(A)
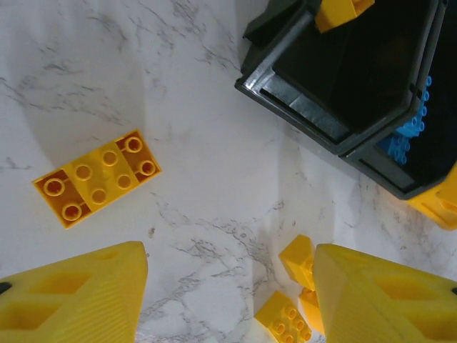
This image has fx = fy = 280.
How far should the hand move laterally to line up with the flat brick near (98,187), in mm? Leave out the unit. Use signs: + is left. 77
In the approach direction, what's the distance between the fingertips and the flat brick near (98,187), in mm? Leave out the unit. 65
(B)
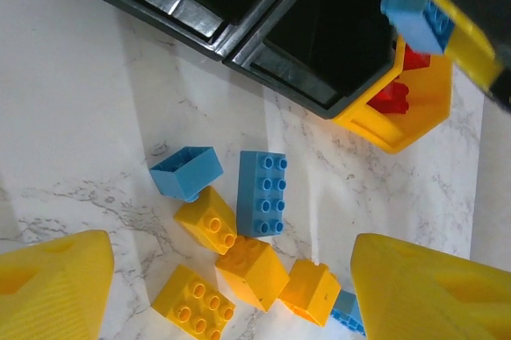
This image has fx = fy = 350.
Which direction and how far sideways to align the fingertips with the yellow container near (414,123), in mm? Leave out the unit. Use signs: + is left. -186
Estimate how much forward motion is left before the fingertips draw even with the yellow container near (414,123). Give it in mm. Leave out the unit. 252
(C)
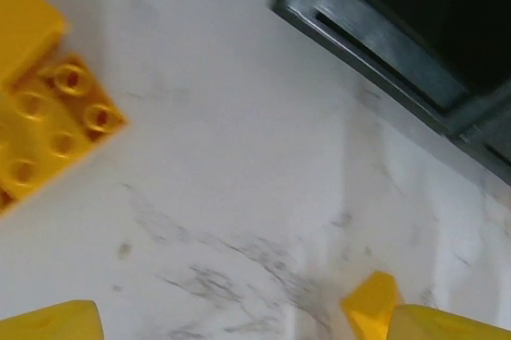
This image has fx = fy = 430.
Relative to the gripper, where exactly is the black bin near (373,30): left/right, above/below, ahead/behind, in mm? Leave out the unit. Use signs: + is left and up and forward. (-54, 43, 127)
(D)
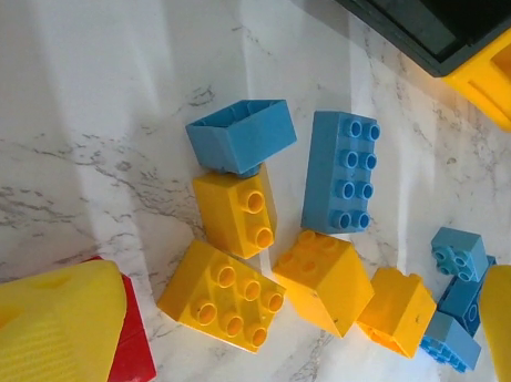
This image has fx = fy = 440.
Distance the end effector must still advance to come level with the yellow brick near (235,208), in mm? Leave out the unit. 69
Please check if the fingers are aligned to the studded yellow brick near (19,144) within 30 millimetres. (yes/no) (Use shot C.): no
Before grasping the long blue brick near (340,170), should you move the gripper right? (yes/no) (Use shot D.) yes
